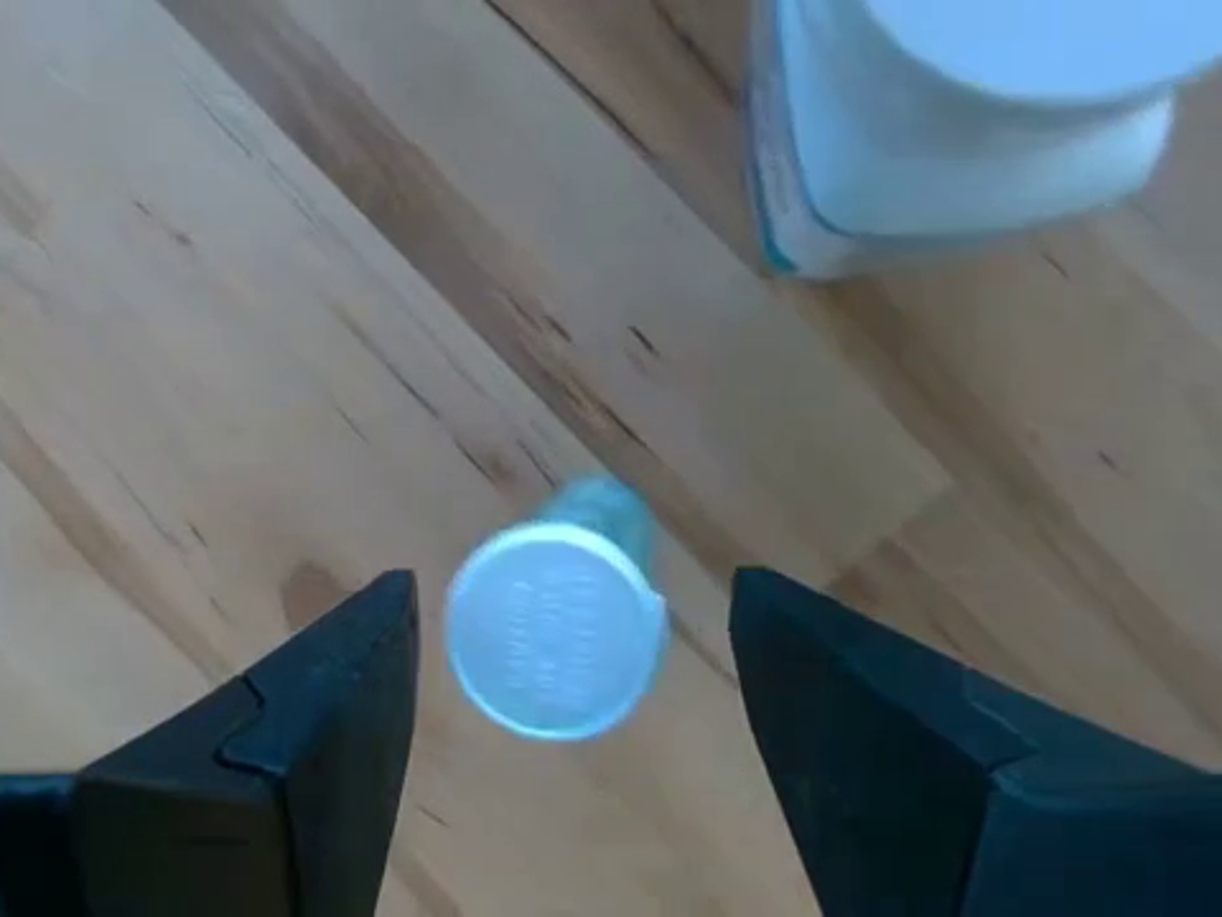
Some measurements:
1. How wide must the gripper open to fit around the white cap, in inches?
approximately 1.0 inches
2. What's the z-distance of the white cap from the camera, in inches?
approximately 4.0 inches
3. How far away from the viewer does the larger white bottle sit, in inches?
approximately 2.9 inches
